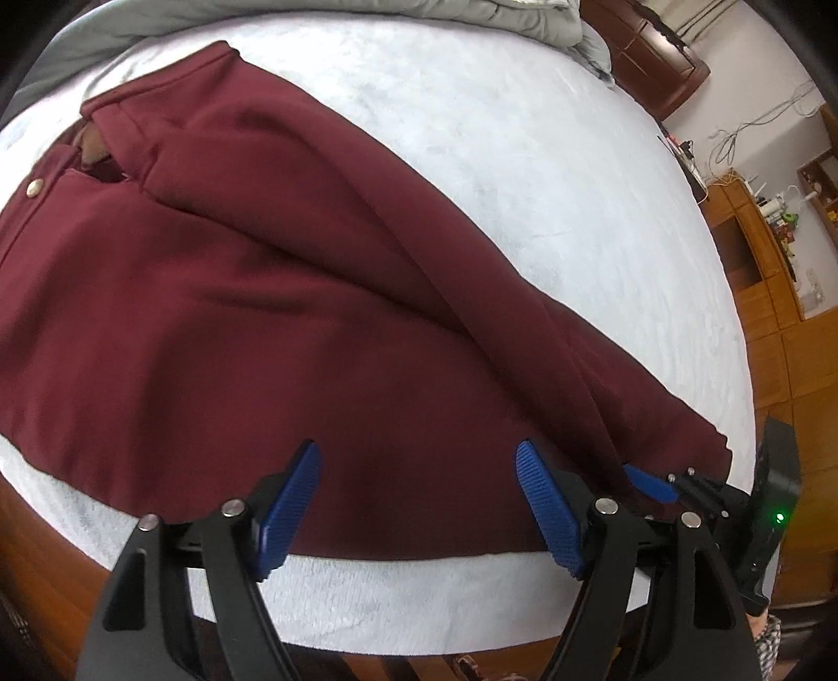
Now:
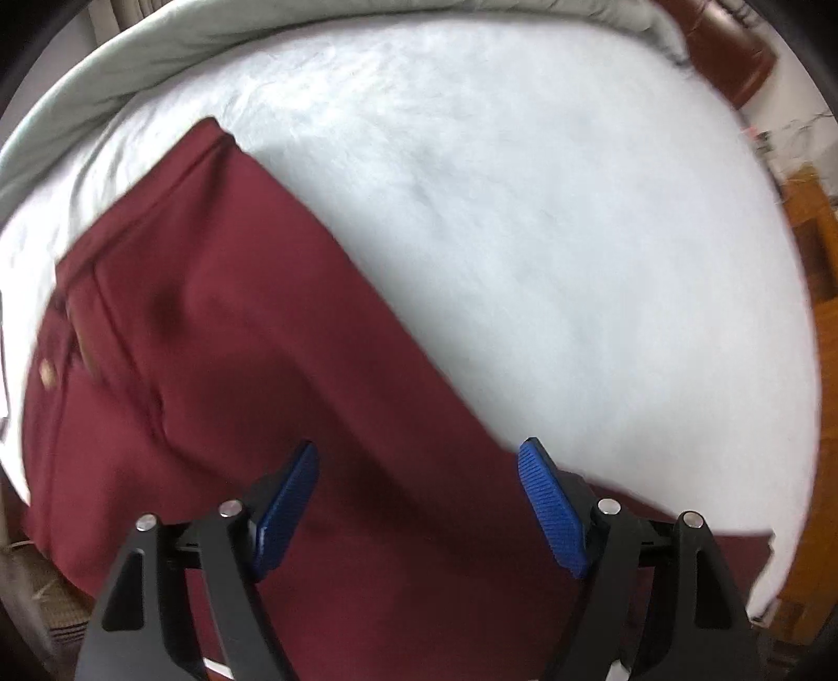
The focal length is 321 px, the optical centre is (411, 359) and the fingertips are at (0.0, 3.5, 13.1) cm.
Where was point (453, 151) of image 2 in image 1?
[387, 89]
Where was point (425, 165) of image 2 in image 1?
[366, 91]
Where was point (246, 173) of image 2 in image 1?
[248, 70]
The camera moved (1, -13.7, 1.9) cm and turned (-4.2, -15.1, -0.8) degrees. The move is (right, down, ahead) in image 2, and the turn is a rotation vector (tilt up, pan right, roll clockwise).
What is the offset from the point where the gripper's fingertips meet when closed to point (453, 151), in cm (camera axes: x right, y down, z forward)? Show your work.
Same point in image 1: (387, 89)
Lens distortion: too large to triangulate
Depth ≈ 18.7 cm
Right of the camera ≈ 3.0 cm
Down from the camera ≈ -14.4 cm
From the fingertips = (right, down, depth) - fingertips = (3.0, -14.4, 18.7) - (0.0, 3.5, 13.1) = (3.0, -17.9, 5.6) cm
Between the fingers? no
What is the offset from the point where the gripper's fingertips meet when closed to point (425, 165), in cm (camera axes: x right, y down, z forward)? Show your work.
Same point in image 1: (366, 91)
Lens distortion: too large to triangulate
Depth ≈ 18.0 cm
Right of the camera ≈ 0.9 cm
Down from the camera ≈ -12.6 cm
From the fingertips = (right, down, depth) - fingertips = (0.9, -12.6, 18.0) - (0.0, 3.5, 13.1) = (0.9, -16.1, 4.9) cm
Between the fingers? no
